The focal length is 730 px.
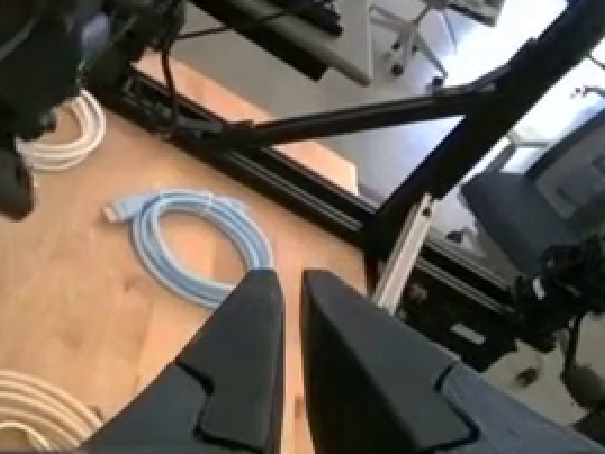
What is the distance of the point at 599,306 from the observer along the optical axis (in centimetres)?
93.3

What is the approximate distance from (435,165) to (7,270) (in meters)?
0.472

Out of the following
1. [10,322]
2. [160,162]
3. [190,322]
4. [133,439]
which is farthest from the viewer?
[160,162]

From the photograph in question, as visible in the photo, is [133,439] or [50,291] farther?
[50,291]

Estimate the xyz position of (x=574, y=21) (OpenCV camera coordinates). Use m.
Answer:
(0.255, -0.196, 0.706)

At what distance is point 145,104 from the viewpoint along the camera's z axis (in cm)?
77.2

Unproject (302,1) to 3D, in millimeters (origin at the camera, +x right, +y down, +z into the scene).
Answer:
(-2, -346, 1096)

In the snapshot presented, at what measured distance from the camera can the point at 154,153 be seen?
0.754m

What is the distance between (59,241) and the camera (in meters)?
0.588

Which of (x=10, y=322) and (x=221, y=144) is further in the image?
(x=221, y=144)

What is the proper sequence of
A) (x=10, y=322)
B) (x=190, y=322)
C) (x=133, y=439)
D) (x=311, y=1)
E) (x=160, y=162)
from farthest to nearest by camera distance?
(x=311, y=1) > (x=160, y=162) > (x=190, y=322) > (x=10, y=322) > (x=133, y=439)

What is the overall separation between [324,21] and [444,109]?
418 mm

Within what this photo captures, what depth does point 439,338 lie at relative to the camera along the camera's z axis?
94.8cm

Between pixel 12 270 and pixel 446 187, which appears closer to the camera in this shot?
pixel 12 270

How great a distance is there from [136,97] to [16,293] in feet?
1.025

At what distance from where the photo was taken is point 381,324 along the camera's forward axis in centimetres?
8.8

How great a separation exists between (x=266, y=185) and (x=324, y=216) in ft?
0.262

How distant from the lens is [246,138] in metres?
0.804

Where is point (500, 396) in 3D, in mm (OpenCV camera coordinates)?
(18, 16, 71)

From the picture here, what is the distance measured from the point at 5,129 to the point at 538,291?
0.732 m

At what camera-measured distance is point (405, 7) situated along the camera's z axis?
504.1 centimetres

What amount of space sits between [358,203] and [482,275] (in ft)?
0.673

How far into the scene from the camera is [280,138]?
808mm
